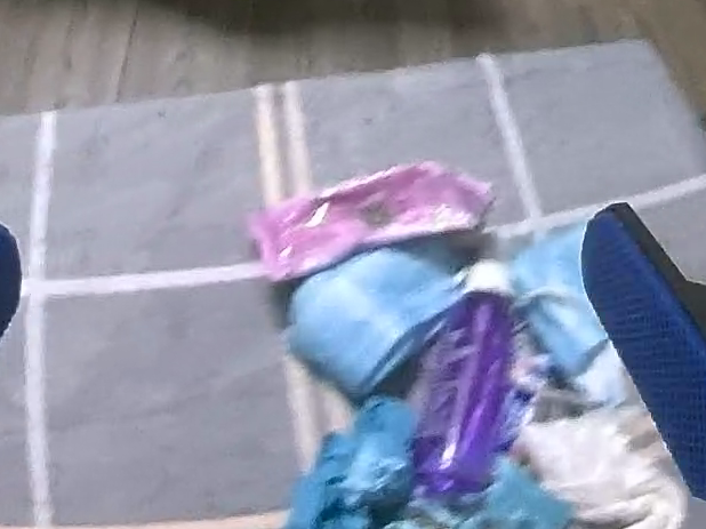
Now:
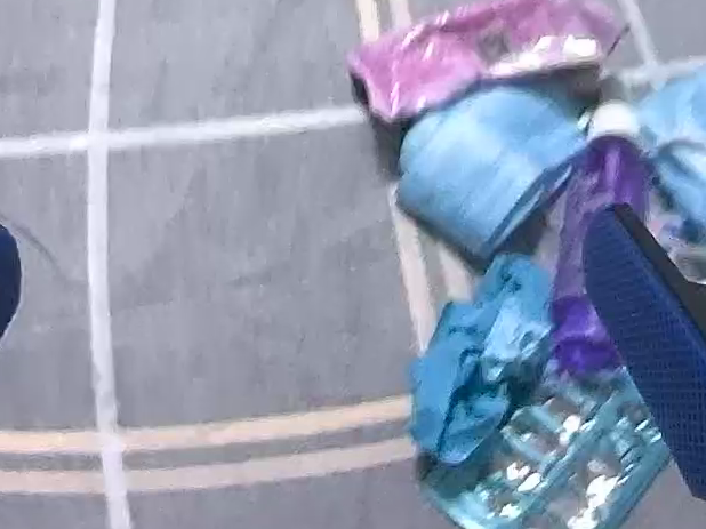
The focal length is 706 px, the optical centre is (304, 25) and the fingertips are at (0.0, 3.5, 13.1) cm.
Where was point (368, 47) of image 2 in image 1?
[266, 212]
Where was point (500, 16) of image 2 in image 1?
[381, 189]
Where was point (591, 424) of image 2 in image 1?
out of view
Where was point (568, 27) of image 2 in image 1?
[442, 199]
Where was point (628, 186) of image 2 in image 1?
[496, 336]
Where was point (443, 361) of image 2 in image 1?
[315, 485]
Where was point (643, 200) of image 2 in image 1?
[513, 345]
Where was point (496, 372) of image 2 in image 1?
[354, 499]
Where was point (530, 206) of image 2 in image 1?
[400, 356]
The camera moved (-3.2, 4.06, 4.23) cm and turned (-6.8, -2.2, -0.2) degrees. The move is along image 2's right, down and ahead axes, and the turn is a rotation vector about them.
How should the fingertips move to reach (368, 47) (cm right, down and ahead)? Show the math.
Match in image 1: (266, 212)
Lens distortion: too large to triangulate
Depth ≈ 28.5 cm
Right of the camera = (x - centre x) × depth / focal length = (368 - 304) × 28.5 / 706 = 2.6 cm
Down from the camera = (y - centre y) × depth / focal length = (47 - 25) × 28.5 / 706 = 0.9 cm
Offset = (right, down, depth) - fingertips = (2.6, 0.9, 28.5) - (0.0, 3.5, 13.1) = (2.6, -2.6, 15.4) cm
Is that point where the fingertips would close? no
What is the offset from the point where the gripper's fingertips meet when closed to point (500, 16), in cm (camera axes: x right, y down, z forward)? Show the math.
Match in image 1: (381, 189)
Lens distortion: small
Corrected for the turn = (381, 189) rotated by (6.8, 2.2, 0.2) degrees = (406, 104)
Disparity in x = 406 - 500 = -94 px
Pixels from centre = 406 - 304 = 102 px
Depth = (focal length × move right - pixels from centre × move ahead) / disparity = (706 × (-3.2) - 102 × 4.23) / (-94) = (-2259.2 - 431.46) / (-94) = -2690.66 / (-94) = 28.6 cm
Right of the camera ≈ 8.2 cm
Down from the camera ≈ -0.4 cm
Offset = (right, down, depth) - fingertips = (8.2, -0.4, 28.6) - (0.0, 3.5, 13.1) = (8.2, -3.9, 15.5) cm
Is that point where the fingertips would close? no
